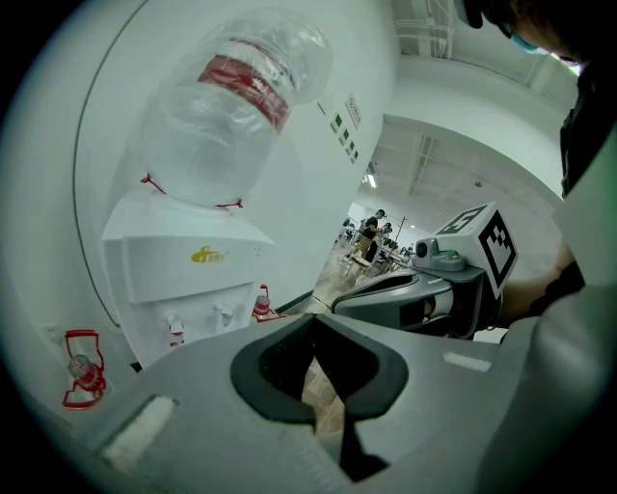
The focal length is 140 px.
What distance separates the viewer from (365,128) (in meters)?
0.944

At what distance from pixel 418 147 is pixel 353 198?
9.830 feet

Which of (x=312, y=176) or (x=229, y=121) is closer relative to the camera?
(x=229, y=121)

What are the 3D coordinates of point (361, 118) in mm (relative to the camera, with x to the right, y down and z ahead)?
(372, -916, 824)

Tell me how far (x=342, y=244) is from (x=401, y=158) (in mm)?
3000

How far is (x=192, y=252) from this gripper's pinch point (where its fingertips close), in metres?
0.189

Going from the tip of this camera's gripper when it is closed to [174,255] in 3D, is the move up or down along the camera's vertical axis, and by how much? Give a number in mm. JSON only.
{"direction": "up", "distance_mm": 39}

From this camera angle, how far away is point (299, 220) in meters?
0.835

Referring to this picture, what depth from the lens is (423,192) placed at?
3965 mm

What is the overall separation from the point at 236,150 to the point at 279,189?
42.1 cm

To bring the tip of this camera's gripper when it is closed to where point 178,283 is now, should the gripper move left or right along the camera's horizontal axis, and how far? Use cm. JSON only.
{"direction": "left", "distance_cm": 20.2}

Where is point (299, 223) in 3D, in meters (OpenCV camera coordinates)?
(-0.060, -0.126, 0.849)

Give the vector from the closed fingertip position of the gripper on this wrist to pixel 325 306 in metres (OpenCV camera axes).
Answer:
(0.182, 0.689, 1.555)

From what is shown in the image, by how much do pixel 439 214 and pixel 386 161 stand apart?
8.365 feet

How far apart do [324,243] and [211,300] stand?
43.16 inches

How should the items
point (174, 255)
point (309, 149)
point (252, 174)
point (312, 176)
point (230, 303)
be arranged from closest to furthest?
point (174, 255)
point (252, 174)
point (230, 303)
point (309, 149)
point (312, 176)

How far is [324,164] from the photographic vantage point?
2.520 feet

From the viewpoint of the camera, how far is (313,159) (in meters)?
0.685

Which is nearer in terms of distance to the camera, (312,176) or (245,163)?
(245,163)

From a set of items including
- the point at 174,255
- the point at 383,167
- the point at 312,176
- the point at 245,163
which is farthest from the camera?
the point at 383,167

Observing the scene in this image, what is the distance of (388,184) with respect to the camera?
4288 millimetres

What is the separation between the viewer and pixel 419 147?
251.0 cm

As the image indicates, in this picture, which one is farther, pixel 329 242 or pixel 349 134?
pixel 329 242

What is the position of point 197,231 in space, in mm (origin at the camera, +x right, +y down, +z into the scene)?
(-164, -20, 181)

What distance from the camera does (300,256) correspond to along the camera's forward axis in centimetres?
104.6

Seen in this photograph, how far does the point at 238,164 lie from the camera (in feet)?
0.720

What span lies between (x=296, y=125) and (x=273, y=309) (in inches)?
46.53
